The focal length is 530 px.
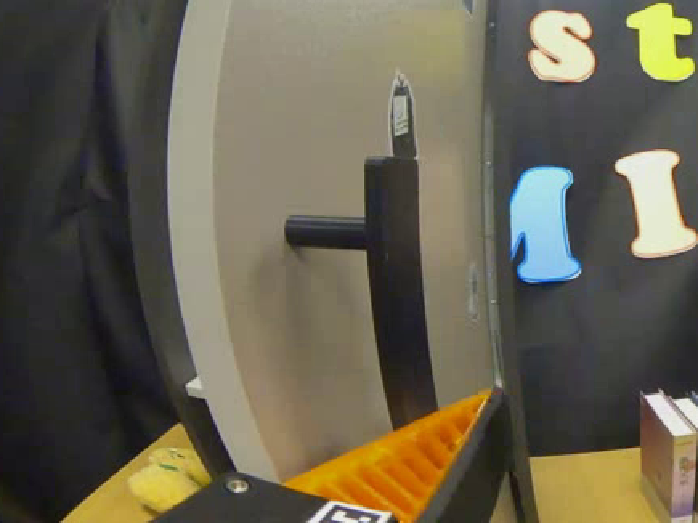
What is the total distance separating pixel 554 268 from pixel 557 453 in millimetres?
481

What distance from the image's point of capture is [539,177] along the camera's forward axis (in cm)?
107.0

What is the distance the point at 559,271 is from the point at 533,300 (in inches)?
3.63

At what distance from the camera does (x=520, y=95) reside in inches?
43.17

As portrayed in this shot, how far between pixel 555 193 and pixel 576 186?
0.052m

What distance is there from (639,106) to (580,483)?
3.185 feet

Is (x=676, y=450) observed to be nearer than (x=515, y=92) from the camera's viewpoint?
Yes

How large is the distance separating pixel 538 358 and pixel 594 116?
0.654 m

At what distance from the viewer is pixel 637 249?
997 mm

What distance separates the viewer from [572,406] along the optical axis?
101.8cm

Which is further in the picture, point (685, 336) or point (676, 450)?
point (685, 336)

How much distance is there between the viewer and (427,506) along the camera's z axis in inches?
4.08

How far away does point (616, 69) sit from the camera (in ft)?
3.438

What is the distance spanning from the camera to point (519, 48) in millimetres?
1110

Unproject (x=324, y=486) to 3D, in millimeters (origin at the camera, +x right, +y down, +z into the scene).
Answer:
(-13, 59, 112)

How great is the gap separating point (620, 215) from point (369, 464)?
1088 mm

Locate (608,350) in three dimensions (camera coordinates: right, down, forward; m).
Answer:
(0.536, 0.235, 1.001)

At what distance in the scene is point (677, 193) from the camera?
0.978 meters

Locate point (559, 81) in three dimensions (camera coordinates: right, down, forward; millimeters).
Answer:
(483, -491, 1080)

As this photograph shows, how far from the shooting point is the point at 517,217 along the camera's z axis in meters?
1.075
